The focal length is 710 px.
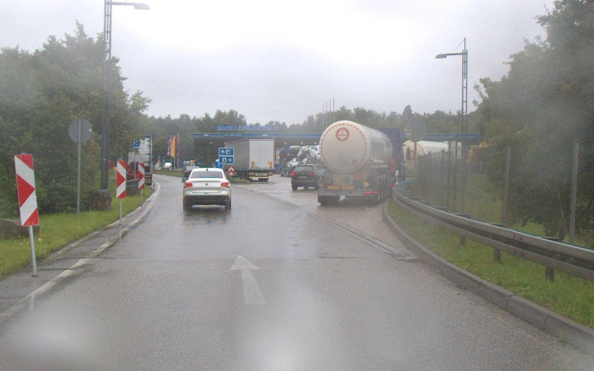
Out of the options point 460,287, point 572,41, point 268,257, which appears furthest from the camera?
point 572,41

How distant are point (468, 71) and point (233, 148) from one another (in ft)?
101

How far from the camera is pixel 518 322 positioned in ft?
24.5

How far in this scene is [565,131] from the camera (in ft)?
50.1

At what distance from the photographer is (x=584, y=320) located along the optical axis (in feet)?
23.1

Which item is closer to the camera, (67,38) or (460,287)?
(460,287)

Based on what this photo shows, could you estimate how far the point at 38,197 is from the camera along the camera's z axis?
33.6 ft

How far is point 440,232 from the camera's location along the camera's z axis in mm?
14833

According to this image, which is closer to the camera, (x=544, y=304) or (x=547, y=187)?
(x=544, y=304)

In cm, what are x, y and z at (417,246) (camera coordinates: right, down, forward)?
(226, 110, 1353)

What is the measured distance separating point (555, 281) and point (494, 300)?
0.73 m

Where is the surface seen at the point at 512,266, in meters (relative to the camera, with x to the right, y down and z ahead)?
(3.06, 1.10, 10.22)

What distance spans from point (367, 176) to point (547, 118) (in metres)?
13.6

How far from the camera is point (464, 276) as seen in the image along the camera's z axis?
33.4 ft

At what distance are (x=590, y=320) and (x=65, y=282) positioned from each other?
7017 mm

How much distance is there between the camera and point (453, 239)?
13635 millimetres

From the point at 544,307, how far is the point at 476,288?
6.44ft

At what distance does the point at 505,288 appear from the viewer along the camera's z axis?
873 cm

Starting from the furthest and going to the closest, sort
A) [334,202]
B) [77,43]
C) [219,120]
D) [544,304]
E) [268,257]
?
1. [219,120]
2. [77,43]
3. [334,202]
4. [268,257]
5. [544,304]

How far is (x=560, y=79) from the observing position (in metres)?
15.2

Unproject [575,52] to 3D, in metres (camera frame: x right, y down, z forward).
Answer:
(6.53, -2.98, 16.86)

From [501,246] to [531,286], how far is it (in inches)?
50.6

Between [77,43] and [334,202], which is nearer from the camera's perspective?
[334,202]
